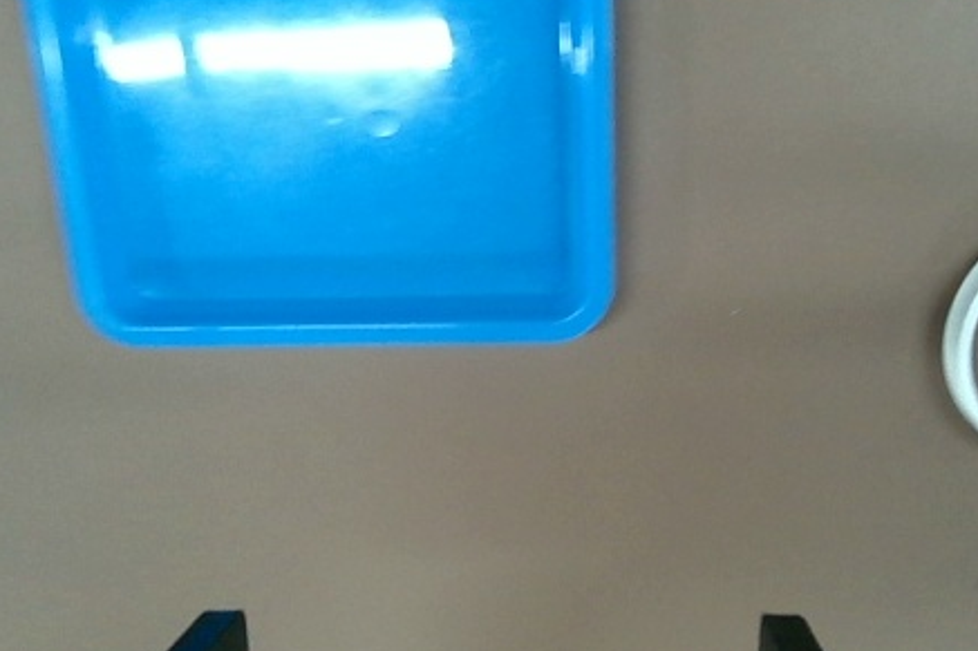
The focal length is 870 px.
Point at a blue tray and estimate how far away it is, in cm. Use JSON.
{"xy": [330, 90], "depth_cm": 52.0}
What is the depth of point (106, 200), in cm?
53.4
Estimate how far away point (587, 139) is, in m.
0.50
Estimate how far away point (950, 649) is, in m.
0.61
